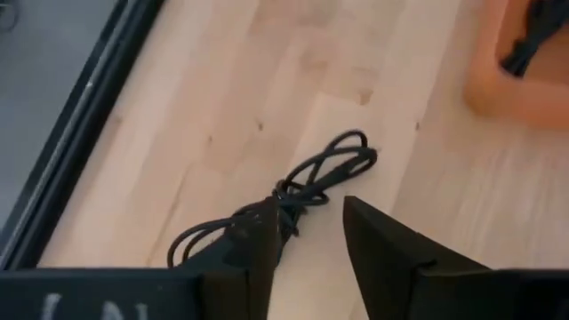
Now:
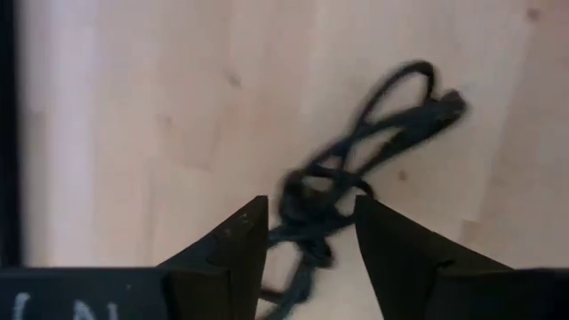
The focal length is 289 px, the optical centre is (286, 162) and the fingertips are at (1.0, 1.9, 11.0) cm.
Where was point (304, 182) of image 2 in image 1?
[288, 189]
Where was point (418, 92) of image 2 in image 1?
[359, 142]
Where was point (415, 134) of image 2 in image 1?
[358, 160]
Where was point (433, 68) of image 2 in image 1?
[367, 138]
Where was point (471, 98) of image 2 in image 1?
[383, 156]
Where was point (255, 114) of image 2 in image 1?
[267, 146]
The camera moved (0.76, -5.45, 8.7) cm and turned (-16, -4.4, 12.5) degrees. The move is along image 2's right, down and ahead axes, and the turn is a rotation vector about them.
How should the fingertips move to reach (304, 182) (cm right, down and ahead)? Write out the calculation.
In image 1: (288, 189)
Lens distortion: small
Corrected for the turn = (288, 189) rotated by (16, 4.4, -12.5) degrees = (307, 105)
Shift in y = 105 - 182 = -77 px
Pixels from centre = 105 - 162 = -57 px
Depth = (focal length * move down - pixels from centre * move ahead) / shift = (289 * (-5.45) - (-57) * 8.7) / (-77) = (-1575.05 - (-495.9)) / (-77) = -1079.15 / (-77) = 14.0 cm
Right of the camera = (x - centre x) * depth / focal length = (304 - 286) * 14.0 / 289 = 0.9 cm
Down from the camera = (y - centre y) * depth / focal length = (182 - 162) * 14.0 / 289 = 1.0 cm
Offset = (right, down, depth) - fingertips = (0.9, 1.0, 14.0) - (1.0, 1.9, 11.0) = (-0.1, -0.9, 3.0) cm
Would closing now pinch that exact spot? no
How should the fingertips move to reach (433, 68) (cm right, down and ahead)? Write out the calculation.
In image 1: (367, 138)
Lens distortion: small
Corrected for the turn = (367, 138) rotated by (16, 4.4, -12.5) degrees = (381, 29)
Shift in x = 381 - 433 = -52 px
Pixels from centre = 381 - 286 = 95 px
Depth = (focal length * move right - pixels from centre * move ahead) / shift = (289 * 0.76 - 95 * 8.7) / (-52) = (219.64 - 826.5) / (-52) = -606.86 / (-52) = 11.7 cm
Right of the camera = (x - centre x) * depth / focal length = (433 - 286) * 11.7 / 289 = 6.0 cm
Down from the camera = (y - centre y) * depth / focal length = (68 - 162) * 11.7 / 289 = -3.8 cm
Offset = (right, down, depth) - fingertips = (6.0, -3.8, 11.7) - (1.0, 1.9, 11.0) = (5.0, -5.7, 0.7) cm
Would closing now pinch that exact spot? no
